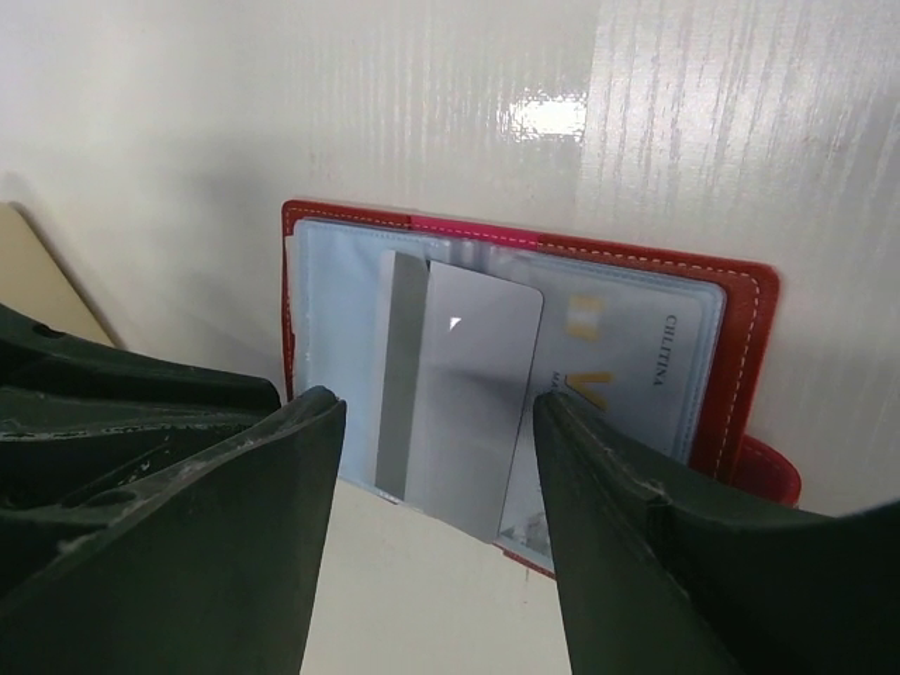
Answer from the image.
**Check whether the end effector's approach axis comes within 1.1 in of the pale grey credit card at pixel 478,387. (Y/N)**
Y

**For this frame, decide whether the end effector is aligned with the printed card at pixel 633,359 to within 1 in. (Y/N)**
N

